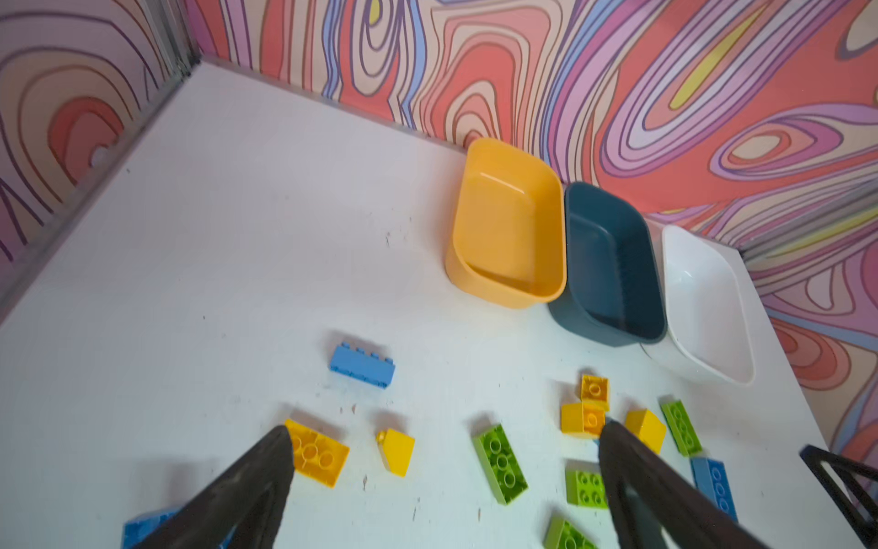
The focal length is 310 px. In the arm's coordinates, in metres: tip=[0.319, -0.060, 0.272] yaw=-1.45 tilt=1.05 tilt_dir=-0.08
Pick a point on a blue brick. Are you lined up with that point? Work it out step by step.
Blue brick: at (364, 367)
Where the gripper would land if lowered straight down: (351, 466)
Offset right in the picture ≈ -0.002 m
Offset up in the picture ≈ 0.081 m
Picture right, in the arm's axes = (cos(yaw), sin(yaw)) = (cos(-1.45), sin(-1.45)) = (0.121, -0.993)
Picture up, in the arm's axes = (-sin(yaw), cos(yaw)) = (0.993, 0.121)
Move = offset right × picture right + offset up × picture up = -0.002 × (0.121, -0.993) + 0.081 × (0.993, 0.121) = (0.080, 0.012) m
Goal = tip + move = (0.319, -0.060) + (0.080, 0.012) = (0.399, -0.048) m
Distance to move = √(0.080² + 0.012²) = 0.081 m
Lined up (within 0.02 m)? 0.081 ≥ 0.02, so no
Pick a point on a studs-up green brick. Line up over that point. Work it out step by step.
Studs-up green brick: at (498, 460)
Where the gripper would land if lowered straight down: (351, 466)
Offset right in the picture ≈ 0.155 m
Offset up in the picture ≈ 0.004 m
Picture right, in the arm's axes = (cos(yaw), sin(yaw)) = (cos(-1.45), sin(-1.45)) = (0.121, -0.993)
Picture up, in the arm's axes = (-sin(yaw), cos(yaw)) = (0.993, 0.121)
Move = offset right × picture right + offset up × picture up = 0.155 × (0.121, -0.993) + 0.004 × (0.993, 0.121) = (0.023, -0.153) m
Goal = tip + move = (0.319, -0.060) + (0.023, -0.153) = (0.342, -0.213) m
Distance to move = √(0.023² + (-0.153)²) = 0.155 m
Lined up already (within 0.02 m)? 0.155 ≥ 0.02, so no
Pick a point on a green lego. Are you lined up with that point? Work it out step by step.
Green lego: at (586, 494)
Where the gripper would land if lowered straight down: (351, 466)
Offset right in the picture ≈ 0.256 m
Offset up in the picture ≈ -0.027 m
Picture right, in the arm's axes = (cos(yaw), sin(yaw)) = (cos(-1.45), sin(-1.45)) = (0.121, -0.993)
Picture up, in the arm's axes = (-sin(yaw), cos(yaw)) = (0.993, 0.121)
Move = offset right × picture right + offset up × picture up = 0.256 × (0.121, -0.993) + (-0.027) × (0.993, 0.121) = (0.004, -0.257) m
Goal = tip + move = (0.319, -0.060) + (0.004, -0.257) = (0.323, -0.317) m
Distance to move = √(0.004² + (-0.257)²) = 0.257 m
Lined up (within 0.02 m)? 0.257 ≥ 0.02, so no
